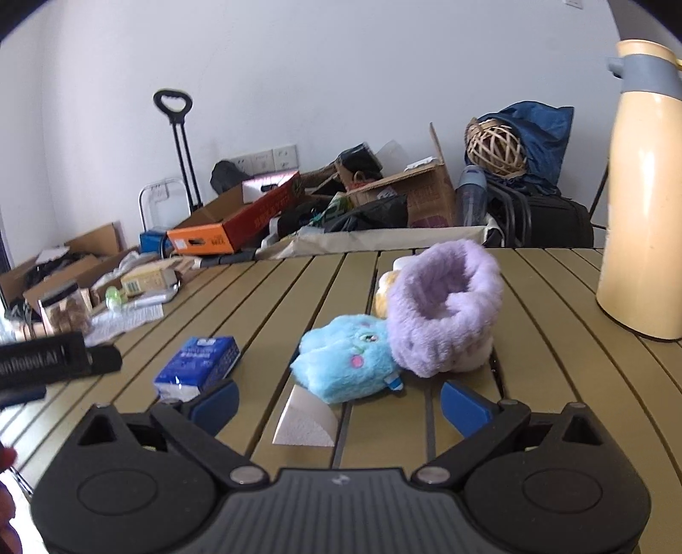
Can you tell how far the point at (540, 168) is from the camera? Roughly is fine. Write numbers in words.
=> Seventy-one centimetres
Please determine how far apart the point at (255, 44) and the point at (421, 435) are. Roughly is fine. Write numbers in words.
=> One hundred twenty-eight centimetres
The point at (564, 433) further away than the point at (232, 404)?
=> No
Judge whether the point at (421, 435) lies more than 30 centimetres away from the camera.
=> No
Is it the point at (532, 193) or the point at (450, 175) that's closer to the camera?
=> The point at (532, 193)
